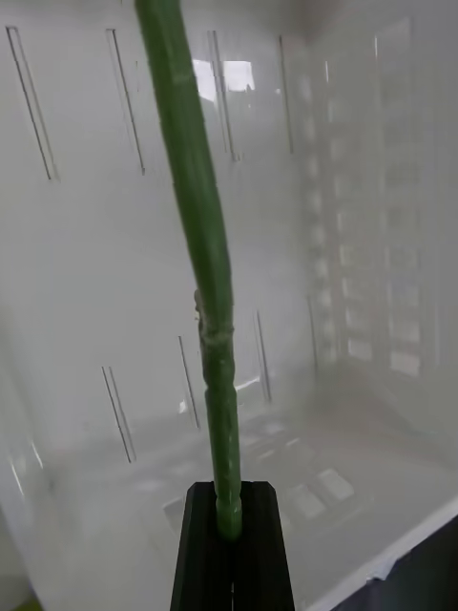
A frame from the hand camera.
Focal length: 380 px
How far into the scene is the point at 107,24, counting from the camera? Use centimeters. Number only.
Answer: 20.1
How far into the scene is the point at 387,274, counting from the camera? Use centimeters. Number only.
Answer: 25.3
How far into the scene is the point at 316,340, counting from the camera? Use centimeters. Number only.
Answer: 30.2
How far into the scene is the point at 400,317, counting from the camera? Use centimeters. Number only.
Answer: 25.5
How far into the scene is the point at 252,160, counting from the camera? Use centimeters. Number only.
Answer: 25.2
